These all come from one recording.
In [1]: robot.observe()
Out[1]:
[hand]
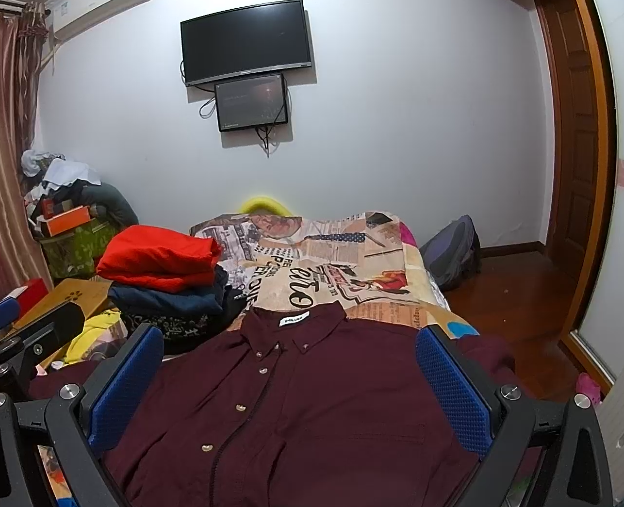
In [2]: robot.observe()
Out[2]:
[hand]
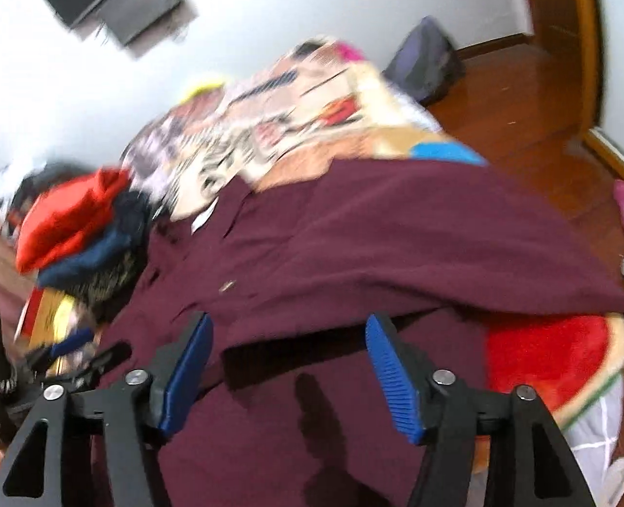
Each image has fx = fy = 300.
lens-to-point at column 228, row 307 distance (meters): 0.2
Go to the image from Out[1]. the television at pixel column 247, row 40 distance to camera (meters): 1.3
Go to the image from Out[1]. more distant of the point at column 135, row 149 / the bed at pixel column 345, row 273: point at column 135, row 149
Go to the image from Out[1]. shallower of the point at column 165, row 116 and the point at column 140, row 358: point at column 140, row 358
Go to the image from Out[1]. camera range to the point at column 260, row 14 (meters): 1.2
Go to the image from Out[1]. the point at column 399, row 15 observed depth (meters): 1.3
